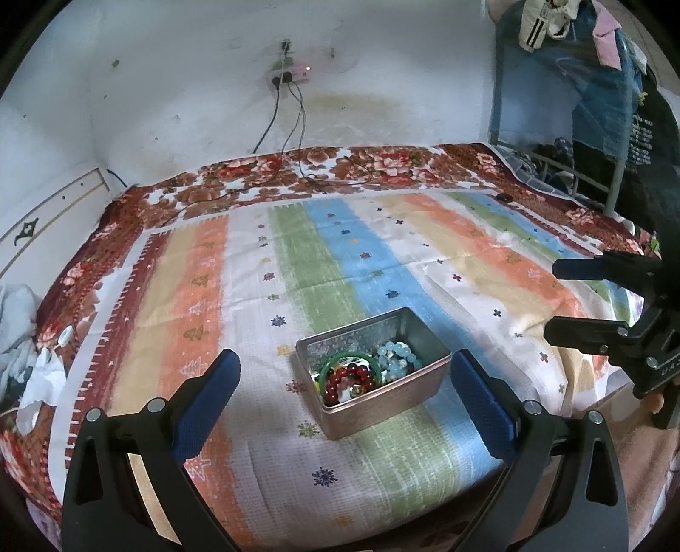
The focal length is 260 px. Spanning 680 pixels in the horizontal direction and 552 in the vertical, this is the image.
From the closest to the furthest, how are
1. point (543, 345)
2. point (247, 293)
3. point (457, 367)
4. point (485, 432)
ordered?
1. point (485, 432)
2. point (457, 367)
3. point (543, 345)
4. point (247, 293)

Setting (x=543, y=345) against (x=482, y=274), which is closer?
(x=543, y=345)

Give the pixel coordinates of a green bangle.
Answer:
(341, 361)

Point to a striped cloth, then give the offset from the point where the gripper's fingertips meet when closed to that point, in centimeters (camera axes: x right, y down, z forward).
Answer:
[323,262], offset (-4.1, -6.9, 37.0)

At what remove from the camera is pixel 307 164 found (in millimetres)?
1014

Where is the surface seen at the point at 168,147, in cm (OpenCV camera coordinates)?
(-79.3, -59.8, 86.9)

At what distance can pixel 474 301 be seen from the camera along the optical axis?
0.405 meters

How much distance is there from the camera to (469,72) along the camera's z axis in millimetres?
983

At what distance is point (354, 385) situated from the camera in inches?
11.20

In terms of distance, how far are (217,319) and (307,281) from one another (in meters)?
0.168

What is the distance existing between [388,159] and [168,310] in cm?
99.6

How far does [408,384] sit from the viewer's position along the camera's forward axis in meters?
0.227

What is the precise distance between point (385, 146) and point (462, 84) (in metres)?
0.622

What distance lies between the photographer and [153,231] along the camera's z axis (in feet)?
2.105

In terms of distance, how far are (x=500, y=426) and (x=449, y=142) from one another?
151.3 centimetres

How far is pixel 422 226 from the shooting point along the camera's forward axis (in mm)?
634

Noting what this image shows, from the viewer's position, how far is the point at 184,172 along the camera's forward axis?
946 mm

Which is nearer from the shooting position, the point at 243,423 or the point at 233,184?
the point at 243,423

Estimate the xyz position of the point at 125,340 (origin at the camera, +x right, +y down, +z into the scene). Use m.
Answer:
(-0.371, 0.101, 0.316)

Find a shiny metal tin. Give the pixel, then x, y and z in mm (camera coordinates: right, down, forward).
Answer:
[385,397], at (37, 107, 221)
